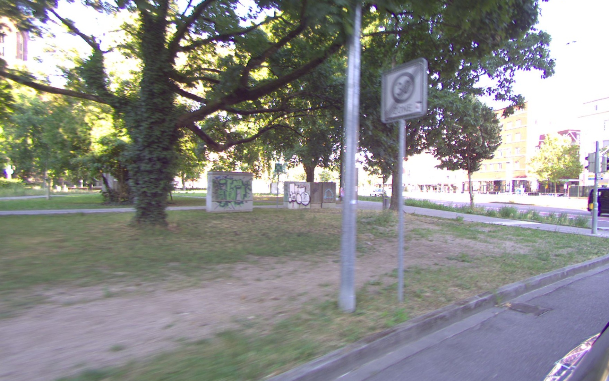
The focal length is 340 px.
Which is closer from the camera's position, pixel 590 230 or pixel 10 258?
pixel 10 258

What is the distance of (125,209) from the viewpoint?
867cm

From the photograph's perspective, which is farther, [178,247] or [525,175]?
[525,175]

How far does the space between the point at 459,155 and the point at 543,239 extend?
1399cm

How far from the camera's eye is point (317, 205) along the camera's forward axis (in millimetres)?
18648

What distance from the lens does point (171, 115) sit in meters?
8.39

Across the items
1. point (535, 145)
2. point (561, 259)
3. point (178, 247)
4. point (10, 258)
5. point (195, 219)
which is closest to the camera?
point (10, 258)

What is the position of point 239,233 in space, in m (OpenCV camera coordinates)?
(-1.68, 1.06, 8.82)

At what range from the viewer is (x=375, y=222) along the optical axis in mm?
11783

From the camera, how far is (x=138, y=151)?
8396 mm

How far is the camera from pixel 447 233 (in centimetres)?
1080

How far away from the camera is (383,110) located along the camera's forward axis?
15.3 feet

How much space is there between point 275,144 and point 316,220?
5.73m

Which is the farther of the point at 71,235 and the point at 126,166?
the point at 126,166

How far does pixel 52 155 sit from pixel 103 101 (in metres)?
12.8

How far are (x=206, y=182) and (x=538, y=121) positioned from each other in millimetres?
85314

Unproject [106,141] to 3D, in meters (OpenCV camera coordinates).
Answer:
(-9.45, -2.26, 16.04)

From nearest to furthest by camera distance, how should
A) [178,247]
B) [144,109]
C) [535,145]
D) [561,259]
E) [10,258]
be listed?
[10,258] < [178,247] < [561,259] < [144,109] < [535,145]

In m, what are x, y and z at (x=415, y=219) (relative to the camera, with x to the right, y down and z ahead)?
(4.38, 1.10, 13.84)

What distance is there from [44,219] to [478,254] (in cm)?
1133

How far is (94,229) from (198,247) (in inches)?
105

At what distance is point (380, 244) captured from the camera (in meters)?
8.32

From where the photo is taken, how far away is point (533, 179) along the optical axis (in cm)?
7668
